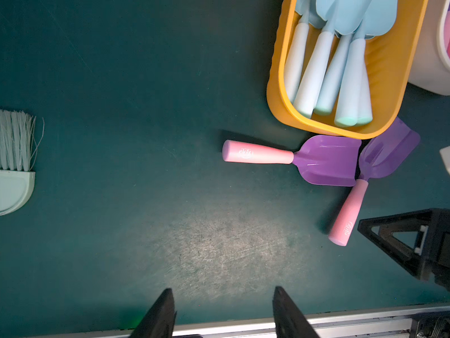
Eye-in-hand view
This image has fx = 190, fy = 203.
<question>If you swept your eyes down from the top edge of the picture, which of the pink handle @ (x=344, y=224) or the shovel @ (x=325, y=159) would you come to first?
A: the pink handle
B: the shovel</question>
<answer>B</answer>
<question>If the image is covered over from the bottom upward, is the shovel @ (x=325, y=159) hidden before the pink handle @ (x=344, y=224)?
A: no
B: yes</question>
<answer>A</answer>
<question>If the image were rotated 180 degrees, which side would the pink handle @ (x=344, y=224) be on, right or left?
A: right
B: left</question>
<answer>B</answer>
